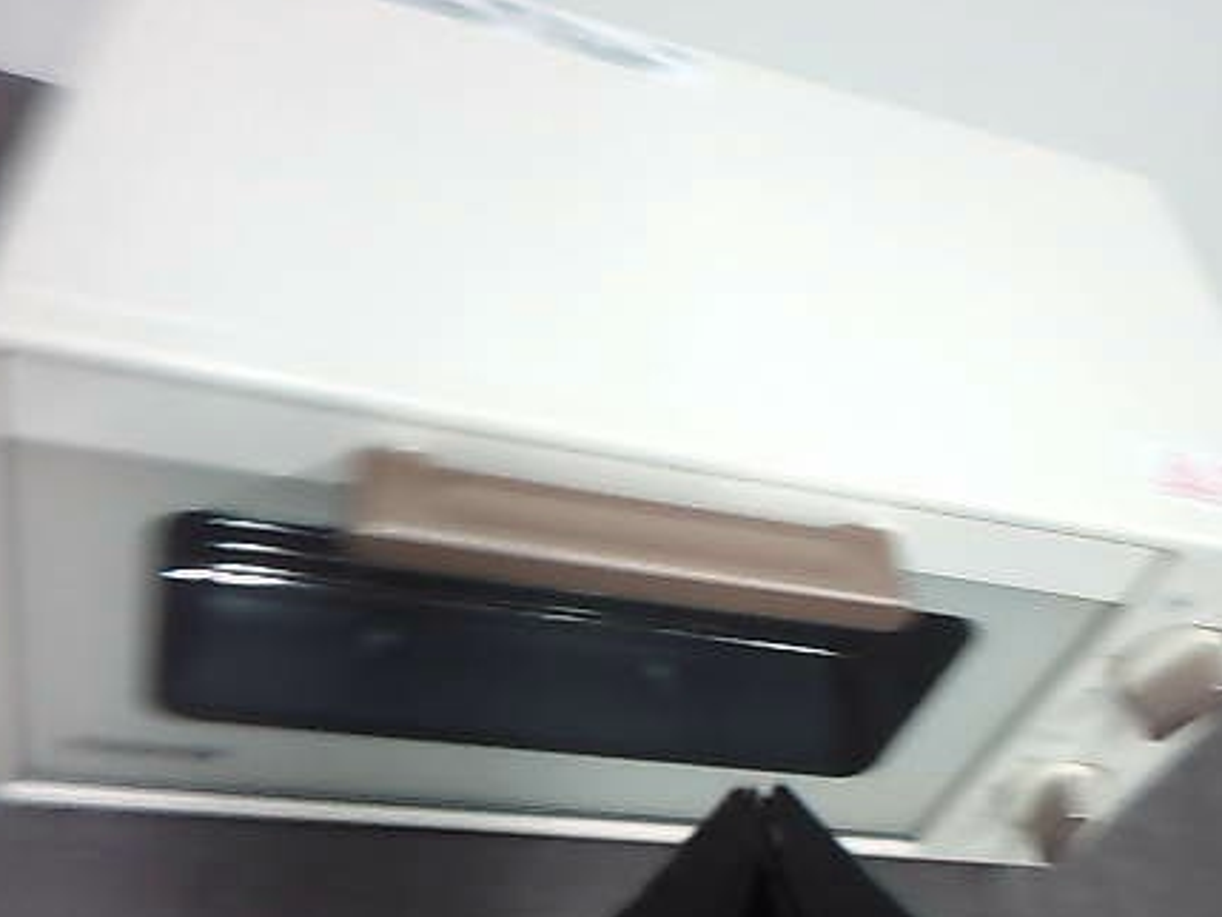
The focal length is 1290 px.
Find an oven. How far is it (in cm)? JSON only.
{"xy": [599, 397], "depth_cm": 31.8}
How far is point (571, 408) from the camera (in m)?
0.31
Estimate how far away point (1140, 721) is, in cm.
41.2
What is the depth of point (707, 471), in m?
0.32
